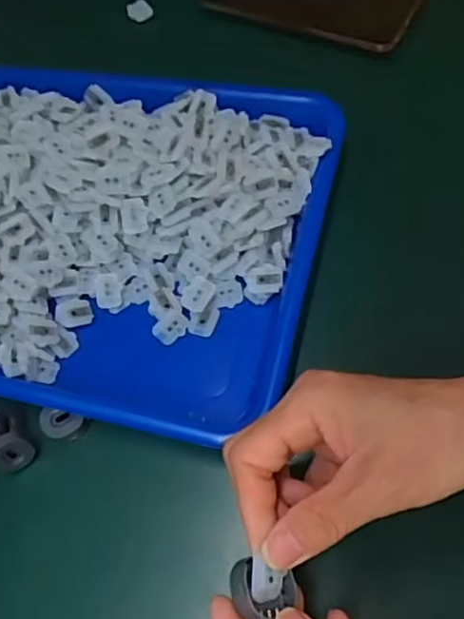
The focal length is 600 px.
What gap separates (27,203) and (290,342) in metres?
0.190

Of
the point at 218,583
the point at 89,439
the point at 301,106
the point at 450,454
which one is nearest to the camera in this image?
the point at 450,454

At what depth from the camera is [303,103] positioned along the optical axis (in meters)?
0.425

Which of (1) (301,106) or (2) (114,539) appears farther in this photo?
(1) (301,106)

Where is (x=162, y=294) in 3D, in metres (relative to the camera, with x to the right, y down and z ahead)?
(-0.045, -0.008, 0.380)

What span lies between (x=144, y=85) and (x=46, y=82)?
0.078 metres

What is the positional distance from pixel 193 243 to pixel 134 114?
95mm

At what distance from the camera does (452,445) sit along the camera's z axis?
22.9 cm

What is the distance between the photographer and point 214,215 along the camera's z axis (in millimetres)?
385

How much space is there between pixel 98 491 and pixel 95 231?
0.162 meters

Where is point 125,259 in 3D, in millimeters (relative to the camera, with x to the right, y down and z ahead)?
(-70, -31, 395)

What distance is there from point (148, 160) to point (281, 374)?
6.24 inches

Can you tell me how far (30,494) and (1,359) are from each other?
0.289 feet

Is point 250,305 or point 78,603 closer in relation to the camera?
point 78,603

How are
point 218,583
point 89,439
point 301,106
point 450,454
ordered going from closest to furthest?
point 450,454 < point 218,583 < point 89,439 < point 301,106

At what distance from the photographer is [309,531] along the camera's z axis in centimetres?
23.7

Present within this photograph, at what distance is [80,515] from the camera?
0.334 metres

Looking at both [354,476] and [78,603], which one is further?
[78,603]

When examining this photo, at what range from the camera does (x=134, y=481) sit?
33.9 cm

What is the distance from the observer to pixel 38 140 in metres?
0.412

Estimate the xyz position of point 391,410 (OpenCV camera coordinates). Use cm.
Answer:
(6.3, 4.1, 23.8)

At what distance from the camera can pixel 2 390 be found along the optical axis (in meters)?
0.348

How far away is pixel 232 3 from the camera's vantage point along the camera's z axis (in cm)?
51.4
